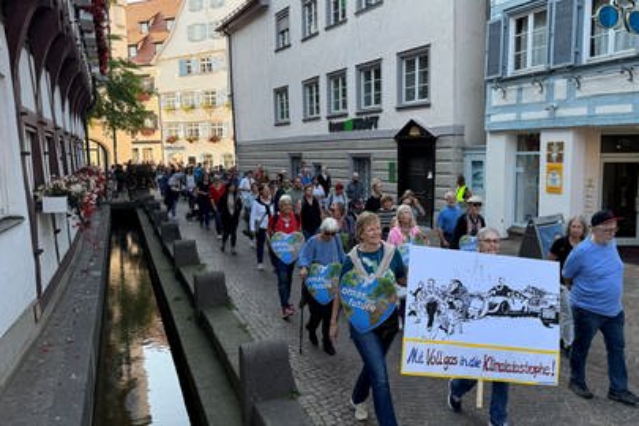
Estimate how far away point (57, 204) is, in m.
7.51
